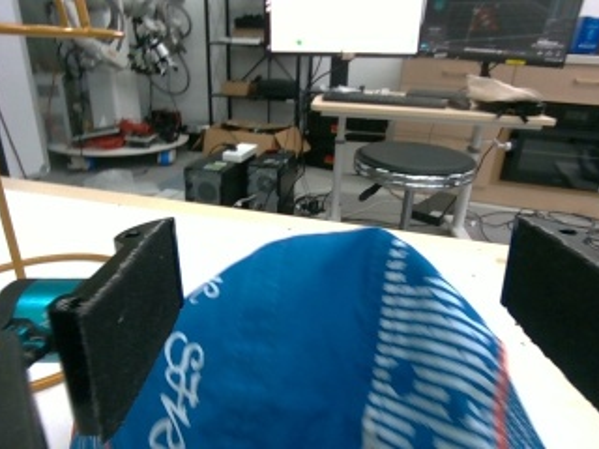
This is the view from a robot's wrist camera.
Camera distance of the spot at (343, 345)? Answer in a sentence.
The distance between the lens and the spot at (343, 345) is 0.14 m.

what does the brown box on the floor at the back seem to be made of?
cardboard

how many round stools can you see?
just one

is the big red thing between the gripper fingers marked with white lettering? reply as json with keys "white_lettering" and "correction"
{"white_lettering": true, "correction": "the big thing between the fingers is mostly blue, not red"}

